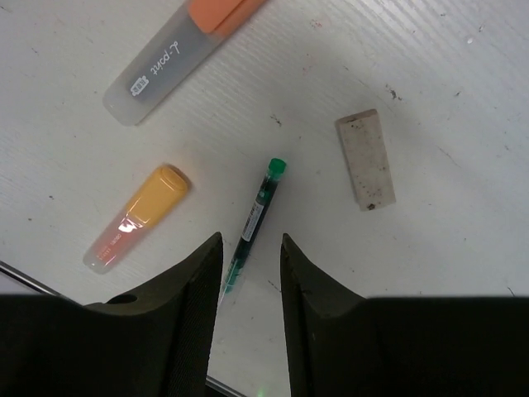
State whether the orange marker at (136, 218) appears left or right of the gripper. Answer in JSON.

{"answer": "left"}

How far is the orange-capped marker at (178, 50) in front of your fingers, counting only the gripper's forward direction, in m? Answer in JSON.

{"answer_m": 0.077}

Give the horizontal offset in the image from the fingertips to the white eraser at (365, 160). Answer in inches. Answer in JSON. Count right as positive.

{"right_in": 2.4}

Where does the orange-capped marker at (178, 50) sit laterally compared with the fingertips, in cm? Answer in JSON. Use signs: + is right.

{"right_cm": -3.7}

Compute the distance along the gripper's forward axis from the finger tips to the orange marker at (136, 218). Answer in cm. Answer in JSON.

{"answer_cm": 4.4}

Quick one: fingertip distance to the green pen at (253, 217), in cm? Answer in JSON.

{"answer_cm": 6.1}

